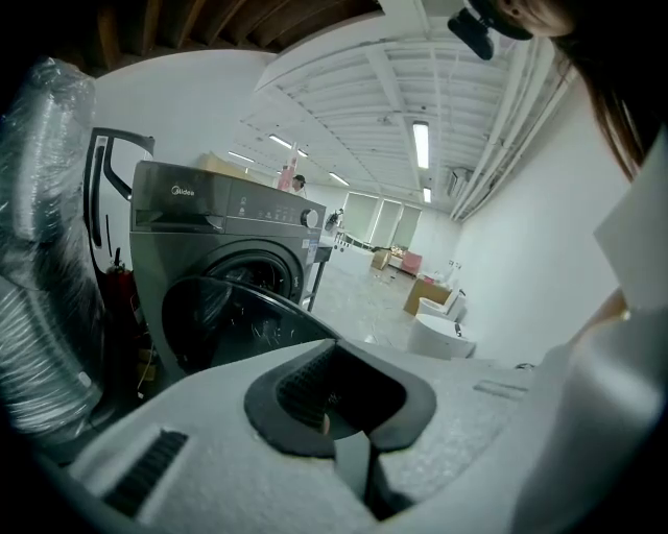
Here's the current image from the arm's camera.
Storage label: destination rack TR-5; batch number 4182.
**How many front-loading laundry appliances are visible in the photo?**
One

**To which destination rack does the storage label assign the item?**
The storage label assigns the item to rack TR-5.

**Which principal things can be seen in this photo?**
A washing machine, a plastic-wrapped object, a white toilet, a cardboard box, ceiling lights, and part of a person

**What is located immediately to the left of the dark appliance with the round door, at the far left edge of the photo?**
A tall object wrapped in clear plastic

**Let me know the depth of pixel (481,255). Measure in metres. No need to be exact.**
2.1m

